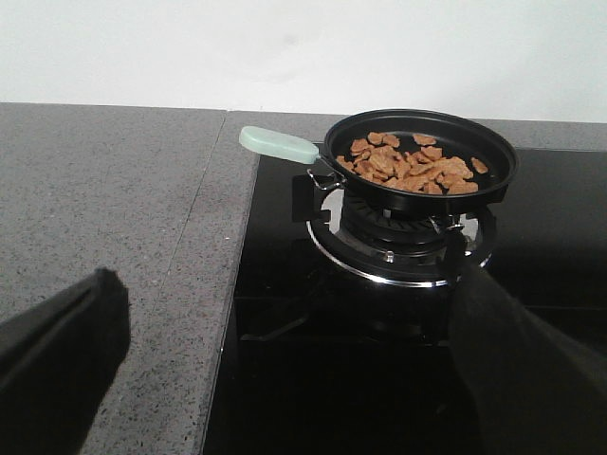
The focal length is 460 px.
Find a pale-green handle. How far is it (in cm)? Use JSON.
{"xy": [262, 141], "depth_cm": 34.7}
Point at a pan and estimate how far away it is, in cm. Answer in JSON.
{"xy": [462, 137], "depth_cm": 45.0}
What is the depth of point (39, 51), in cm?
63.4
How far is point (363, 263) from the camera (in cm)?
38.9
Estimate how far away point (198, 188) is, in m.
0.512
